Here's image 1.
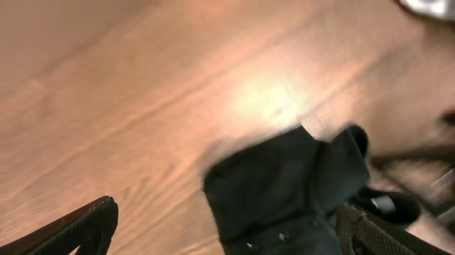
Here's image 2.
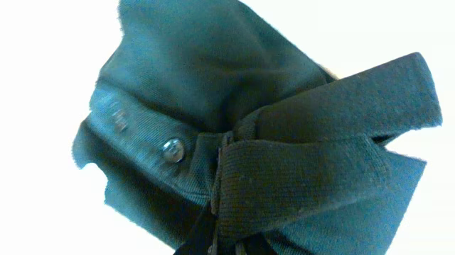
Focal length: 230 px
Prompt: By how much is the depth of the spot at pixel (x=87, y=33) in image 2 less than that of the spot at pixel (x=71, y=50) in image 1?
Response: 20.7 centimeters

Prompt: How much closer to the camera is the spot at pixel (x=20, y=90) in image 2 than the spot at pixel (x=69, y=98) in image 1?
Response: 17.5 centimeters

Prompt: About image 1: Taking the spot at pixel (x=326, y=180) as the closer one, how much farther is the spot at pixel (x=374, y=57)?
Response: roughly 4.4 centimeters

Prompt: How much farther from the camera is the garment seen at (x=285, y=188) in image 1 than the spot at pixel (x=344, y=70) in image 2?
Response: 11.6 centimeters

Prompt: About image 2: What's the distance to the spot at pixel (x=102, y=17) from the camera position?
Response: roughly 17.8 centimeters

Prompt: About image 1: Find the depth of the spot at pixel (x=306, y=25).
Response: roughly 33.0 centimeters

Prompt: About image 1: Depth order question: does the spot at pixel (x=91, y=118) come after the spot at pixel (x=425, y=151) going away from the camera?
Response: yes

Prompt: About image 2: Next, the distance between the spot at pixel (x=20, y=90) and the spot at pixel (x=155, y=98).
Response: roughly 14.6 centimeters

